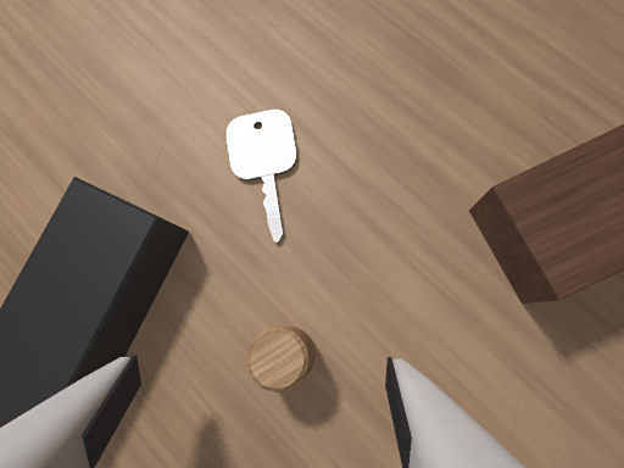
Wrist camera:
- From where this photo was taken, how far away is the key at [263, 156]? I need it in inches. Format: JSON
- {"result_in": 7.1}
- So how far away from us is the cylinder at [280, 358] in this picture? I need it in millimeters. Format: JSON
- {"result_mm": 143}
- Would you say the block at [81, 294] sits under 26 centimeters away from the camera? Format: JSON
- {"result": true}
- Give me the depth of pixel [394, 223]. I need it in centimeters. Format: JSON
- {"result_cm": 17.3}
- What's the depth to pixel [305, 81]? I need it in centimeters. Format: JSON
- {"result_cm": 18.9}
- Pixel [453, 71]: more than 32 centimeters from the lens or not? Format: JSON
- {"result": false}
